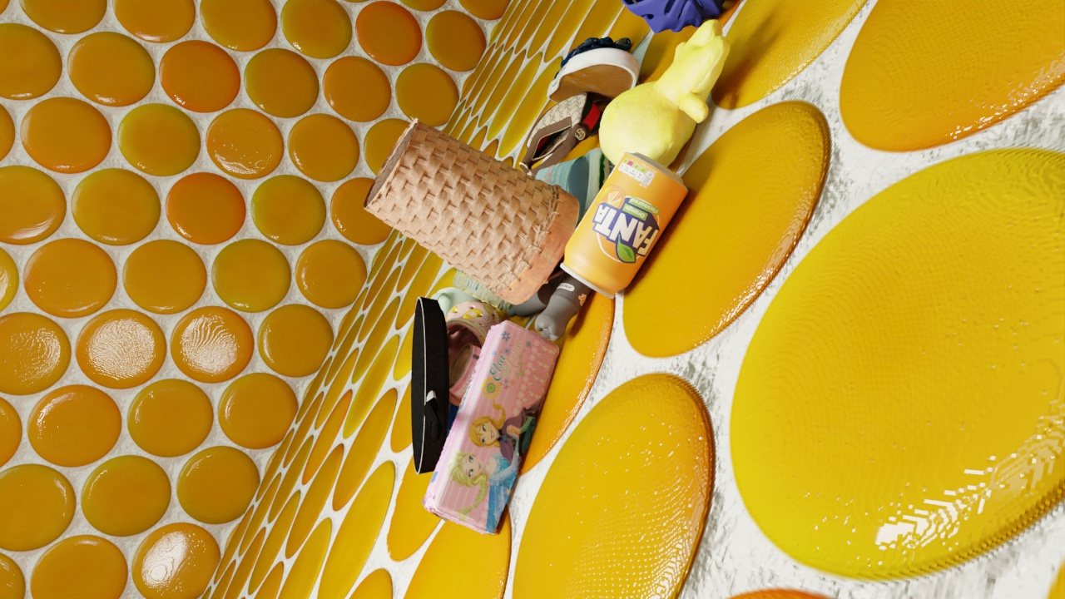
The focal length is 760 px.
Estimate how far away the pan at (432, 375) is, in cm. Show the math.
Opposite edges: (430, 299), (430, 471)
Real size across the view ≈ 20.8 cm
Apparent size = 471 - 299 = 172 px
Depth = focal length × real size / apparent size = 760 × 20.8 / 172 = 91.9 cm
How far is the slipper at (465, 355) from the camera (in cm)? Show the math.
Opposite edges: (498, 310), (450, 403)
Real size across the view ≈ 14.5 cm
Apparent size = √((498 - 450)² + (403 - 310)²) = 105 px
Depth = focal length × real size / apparent size = 760 × 14.5 / 105 = 105.0 cm
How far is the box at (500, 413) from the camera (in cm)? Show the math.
Opposite edges: (531, 331), (456, 523)
Real size across the view ≈ 23.2 cm
Apparent size = √((531 - 456)² + (523 - 331)²) = 206 px
Depth = focal length × real size / apparent size = 760 × 23.2 / 206 = 85.6 cm
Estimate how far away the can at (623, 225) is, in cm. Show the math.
Opposite edges: (661, 165), (585, 285)
Real size across the view ≈ 15.0 cm
Apparent size = √((661 - 585)² + (285 - 165)²) = 142 px
Depth = focal length × real size / apparent size = 760 × 15.0 / 142 = 80.3 cm
